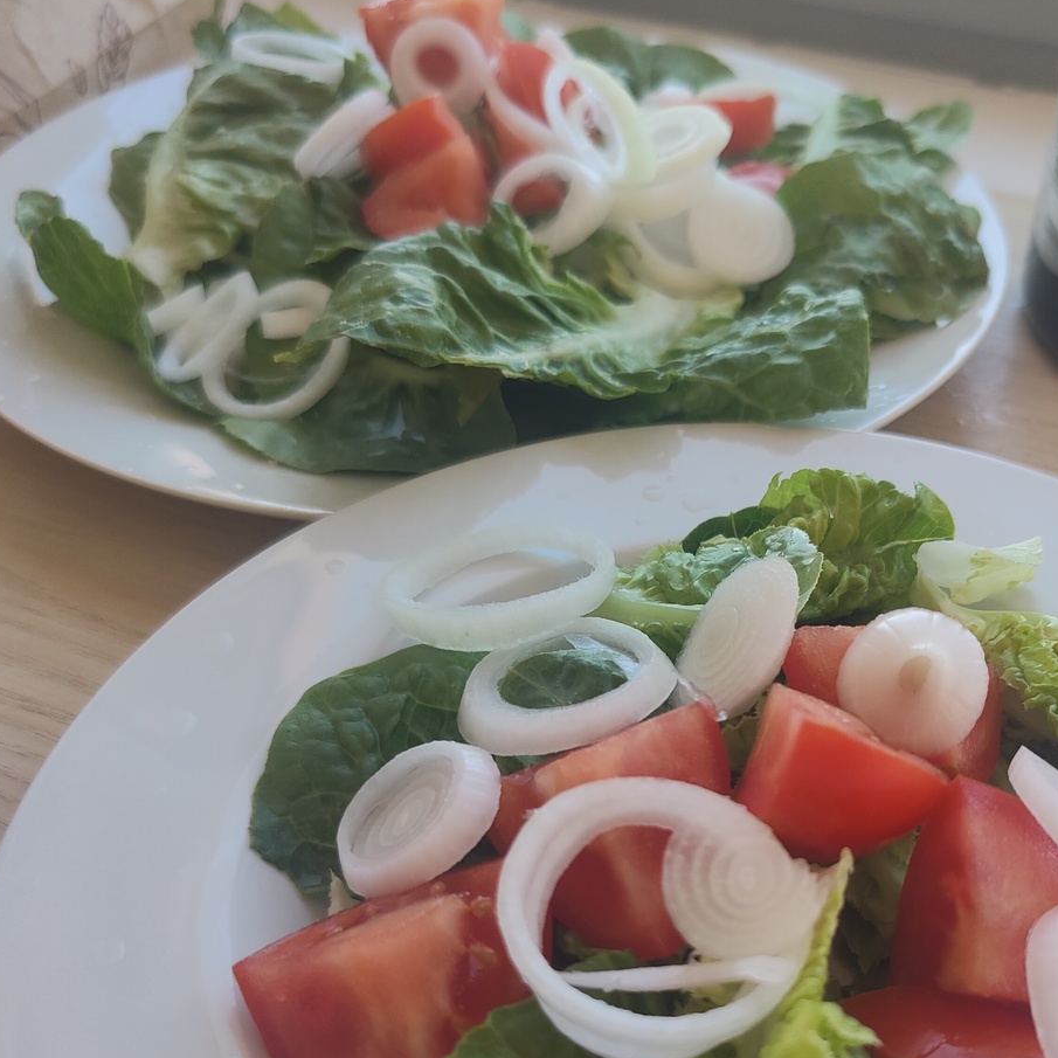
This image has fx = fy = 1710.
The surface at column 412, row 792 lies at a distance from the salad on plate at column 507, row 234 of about 0.170 m.
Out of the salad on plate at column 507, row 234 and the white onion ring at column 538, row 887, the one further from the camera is the salad on plate.
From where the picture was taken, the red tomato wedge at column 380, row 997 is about 0.257 m away.
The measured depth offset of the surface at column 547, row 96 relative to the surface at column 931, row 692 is 0.173 m.
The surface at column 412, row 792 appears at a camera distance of 0.281 m.
